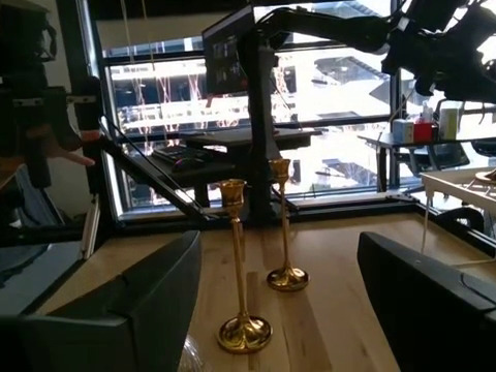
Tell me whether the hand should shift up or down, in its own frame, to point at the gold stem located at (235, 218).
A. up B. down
B
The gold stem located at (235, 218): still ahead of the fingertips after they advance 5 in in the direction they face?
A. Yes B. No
A
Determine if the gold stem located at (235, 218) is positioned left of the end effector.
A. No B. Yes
B
